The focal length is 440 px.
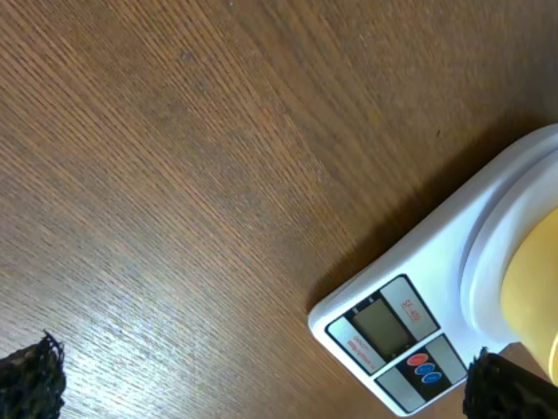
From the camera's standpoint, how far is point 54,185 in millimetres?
170

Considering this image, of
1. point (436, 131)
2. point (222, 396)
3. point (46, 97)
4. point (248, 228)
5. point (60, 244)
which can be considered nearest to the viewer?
point (46, 97)

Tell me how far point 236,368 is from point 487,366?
0.186m

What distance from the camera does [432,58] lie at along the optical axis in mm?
216

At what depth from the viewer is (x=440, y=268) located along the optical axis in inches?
9.86

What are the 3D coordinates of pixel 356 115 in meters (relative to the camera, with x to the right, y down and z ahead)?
(0.037, -0.045, 0.212)

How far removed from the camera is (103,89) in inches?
6.39

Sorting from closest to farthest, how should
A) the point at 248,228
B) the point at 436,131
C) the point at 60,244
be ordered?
1. the point at 60,244
2. the point at 248,228
3. the point at 436,131

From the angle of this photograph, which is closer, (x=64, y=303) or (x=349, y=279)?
(x=64, y=303)

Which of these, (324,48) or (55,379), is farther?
(324,48)

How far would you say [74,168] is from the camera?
170mm

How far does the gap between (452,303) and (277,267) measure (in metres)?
0.118

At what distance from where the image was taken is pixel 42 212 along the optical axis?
17.2 centimetres

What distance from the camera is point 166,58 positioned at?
0.167 metres

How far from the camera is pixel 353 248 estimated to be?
24.9cm

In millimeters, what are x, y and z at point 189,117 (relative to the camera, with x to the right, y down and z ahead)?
(-37, -38, 180)

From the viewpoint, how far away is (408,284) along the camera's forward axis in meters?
0.248

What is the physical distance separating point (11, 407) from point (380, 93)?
7.54 inches

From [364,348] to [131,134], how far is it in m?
0.185

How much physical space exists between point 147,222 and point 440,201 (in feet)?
0.558

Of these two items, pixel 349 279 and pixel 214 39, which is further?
pixel 349 279

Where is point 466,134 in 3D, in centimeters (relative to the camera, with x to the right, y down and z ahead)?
(10.5, -4.2, 24.7)

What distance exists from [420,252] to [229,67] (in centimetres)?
14.1
